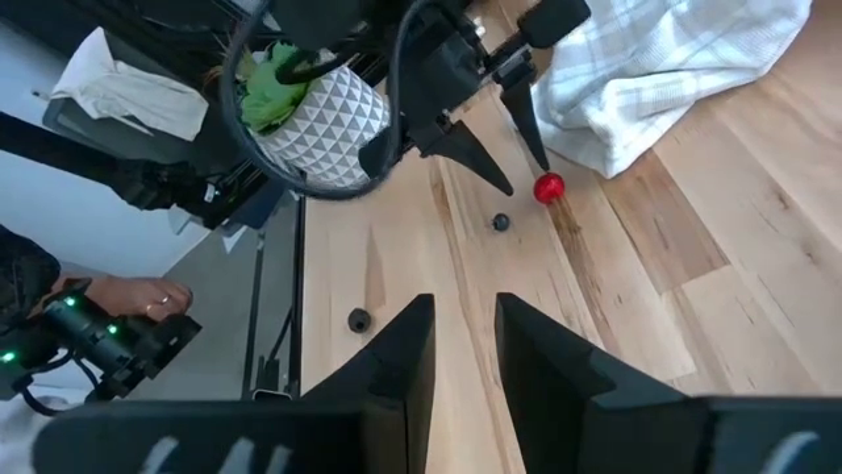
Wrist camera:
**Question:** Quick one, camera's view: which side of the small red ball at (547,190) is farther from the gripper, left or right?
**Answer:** Right

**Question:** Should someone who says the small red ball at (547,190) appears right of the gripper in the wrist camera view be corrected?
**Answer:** No

